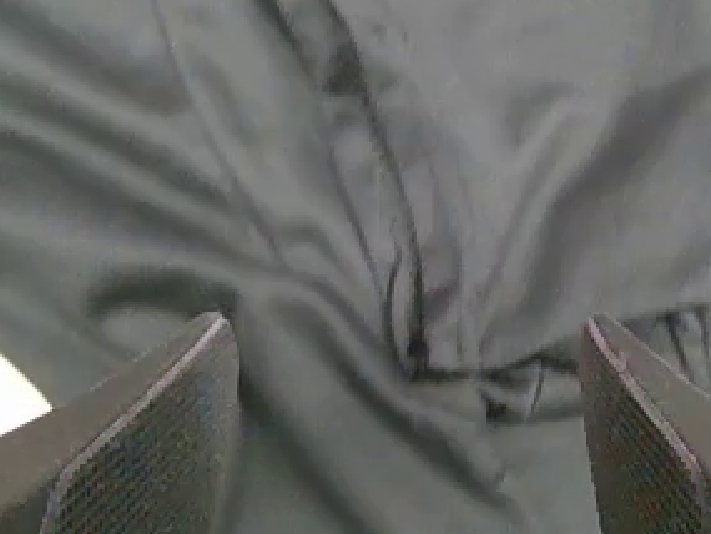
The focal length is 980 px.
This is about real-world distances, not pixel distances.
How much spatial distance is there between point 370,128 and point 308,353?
58 mm

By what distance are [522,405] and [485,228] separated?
0.045 metres

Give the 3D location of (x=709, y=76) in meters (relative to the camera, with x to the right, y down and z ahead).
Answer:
(0.099, -0.053, 0.263)

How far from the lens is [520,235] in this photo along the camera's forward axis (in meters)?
0.248

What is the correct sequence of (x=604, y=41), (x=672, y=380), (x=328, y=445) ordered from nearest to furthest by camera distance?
(x=672, y=380) → (x=328, y=445) → (x=604, y=41)

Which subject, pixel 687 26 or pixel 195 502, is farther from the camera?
pixel 687 26

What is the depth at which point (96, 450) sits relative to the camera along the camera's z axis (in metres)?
0.096

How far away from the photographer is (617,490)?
116mm

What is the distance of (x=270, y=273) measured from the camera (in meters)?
0.236

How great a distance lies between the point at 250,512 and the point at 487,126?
0.111 metres

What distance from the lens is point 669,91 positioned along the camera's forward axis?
0.261 metres

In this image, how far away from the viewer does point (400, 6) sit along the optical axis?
251mm

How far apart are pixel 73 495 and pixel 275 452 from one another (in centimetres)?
14.2

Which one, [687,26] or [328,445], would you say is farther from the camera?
[687,26]

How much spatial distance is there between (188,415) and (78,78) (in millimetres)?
134

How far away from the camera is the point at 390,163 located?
245mm

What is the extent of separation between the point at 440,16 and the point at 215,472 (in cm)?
15.3

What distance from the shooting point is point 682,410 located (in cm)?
10.1

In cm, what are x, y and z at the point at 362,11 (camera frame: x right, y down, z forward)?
(0.2, -6.6, 24.9)

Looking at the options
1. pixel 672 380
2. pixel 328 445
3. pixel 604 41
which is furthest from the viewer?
pixel 604 41

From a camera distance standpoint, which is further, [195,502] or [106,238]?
[106,238]

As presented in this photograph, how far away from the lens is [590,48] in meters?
0.258

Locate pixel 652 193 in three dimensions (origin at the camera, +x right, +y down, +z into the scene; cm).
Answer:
(8.0, -2.0, 25.6)
